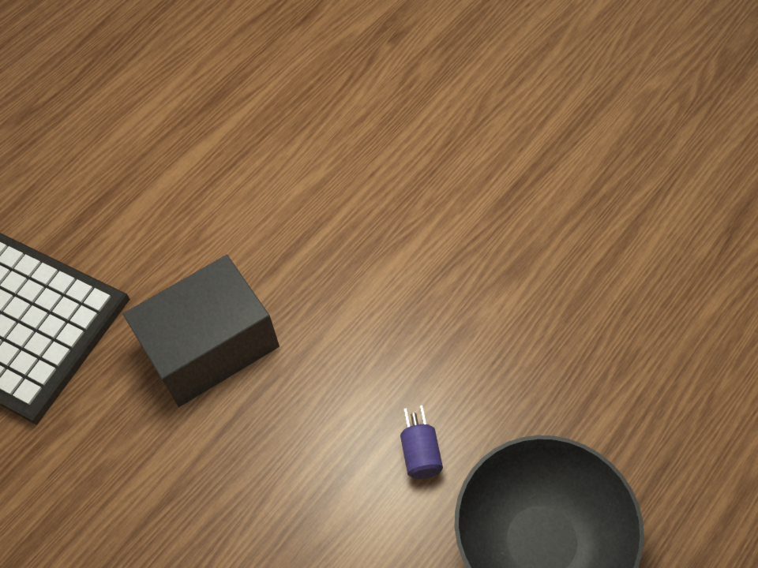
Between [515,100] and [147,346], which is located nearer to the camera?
[147,346]

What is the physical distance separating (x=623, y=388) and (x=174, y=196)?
43.5 centimetres

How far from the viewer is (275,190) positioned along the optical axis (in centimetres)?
87.1

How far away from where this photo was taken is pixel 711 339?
2.544 ft

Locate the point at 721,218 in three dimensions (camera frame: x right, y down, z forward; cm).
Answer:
(30.2, -5.7, 83.3)

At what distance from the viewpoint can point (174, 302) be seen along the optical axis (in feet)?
2.462

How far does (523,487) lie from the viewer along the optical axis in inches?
28.03

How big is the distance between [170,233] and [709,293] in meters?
0.474

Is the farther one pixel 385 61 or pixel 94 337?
pixel 385 61

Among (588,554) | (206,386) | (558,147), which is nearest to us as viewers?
(588,554)

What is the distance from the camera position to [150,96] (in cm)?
93.5

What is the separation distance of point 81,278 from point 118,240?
2.11 inches

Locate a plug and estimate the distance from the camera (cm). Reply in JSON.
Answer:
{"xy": [421, 448], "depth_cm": 71.2}

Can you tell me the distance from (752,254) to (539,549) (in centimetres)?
32.3

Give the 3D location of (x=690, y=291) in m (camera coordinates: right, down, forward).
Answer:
(0.263, 0.006, 0.798)

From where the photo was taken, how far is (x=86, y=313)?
2.611 feet

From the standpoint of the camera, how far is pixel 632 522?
666mm

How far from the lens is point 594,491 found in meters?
0.697
